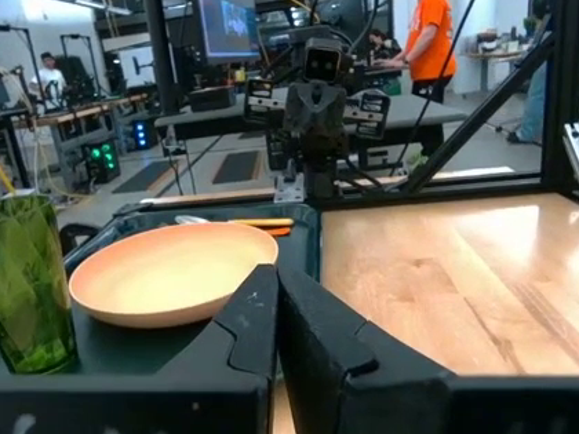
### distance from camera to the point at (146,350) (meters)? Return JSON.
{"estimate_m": 0.439}

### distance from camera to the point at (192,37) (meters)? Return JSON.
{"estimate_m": 1.154}

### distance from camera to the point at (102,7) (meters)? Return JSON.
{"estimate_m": 4.756}

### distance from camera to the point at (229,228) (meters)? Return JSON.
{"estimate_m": 0.634}

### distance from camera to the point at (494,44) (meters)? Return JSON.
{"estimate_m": 4.845}

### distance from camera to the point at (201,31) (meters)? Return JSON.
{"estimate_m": 1.137}

